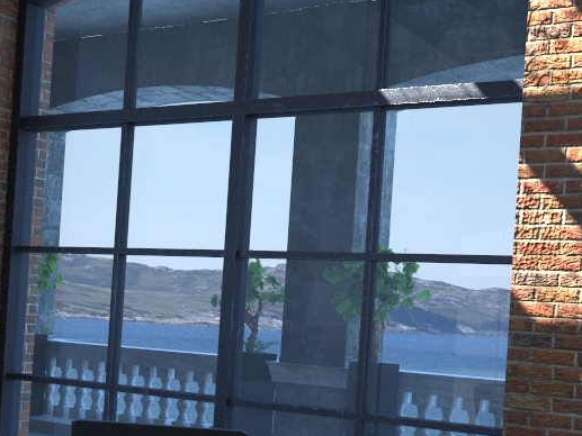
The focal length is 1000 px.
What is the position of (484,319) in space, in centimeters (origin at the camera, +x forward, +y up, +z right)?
(484, -50, 95)

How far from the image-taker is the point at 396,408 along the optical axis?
503 cm

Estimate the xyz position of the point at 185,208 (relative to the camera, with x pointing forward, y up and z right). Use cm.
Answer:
(590, 5, -62)

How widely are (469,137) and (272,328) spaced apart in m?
1.49

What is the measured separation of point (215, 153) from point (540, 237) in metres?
2.22

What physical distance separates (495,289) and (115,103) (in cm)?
275

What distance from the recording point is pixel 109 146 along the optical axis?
6.27 metres

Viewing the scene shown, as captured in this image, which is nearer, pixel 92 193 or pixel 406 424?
pixel 406 424

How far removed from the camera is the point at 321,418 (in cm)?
525

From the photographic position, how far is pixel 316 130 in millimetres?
5486

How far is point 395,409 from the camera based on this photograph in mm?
5029

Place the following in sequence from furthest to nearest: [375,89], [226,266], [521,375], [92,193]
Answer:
[92,193] → [226,266] → [375,89] → [521,375]

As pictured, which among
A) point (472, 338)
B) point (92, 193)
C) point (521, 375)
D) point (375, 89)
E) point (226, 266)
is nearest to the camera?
point (521, 375)

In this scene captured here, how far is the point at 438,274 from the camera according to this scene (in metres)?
5.00

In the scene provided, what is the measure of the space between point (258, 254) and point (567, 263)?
191 centimetres

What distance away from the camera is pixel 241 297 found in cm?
562

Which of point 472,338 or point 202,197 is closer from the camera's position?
point 472,338

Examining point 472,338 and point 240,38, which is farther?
point 240,38

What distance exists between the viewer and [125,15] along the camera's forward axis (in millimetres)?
6321

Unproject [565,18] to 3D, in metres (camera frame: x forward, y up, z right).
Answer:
(4.32, 0.84, 1.17)

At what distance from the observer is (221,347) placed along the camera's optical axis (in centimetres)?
557

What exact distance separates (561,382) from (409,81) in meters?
1.85

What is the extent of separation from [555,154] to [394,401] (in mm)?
1549
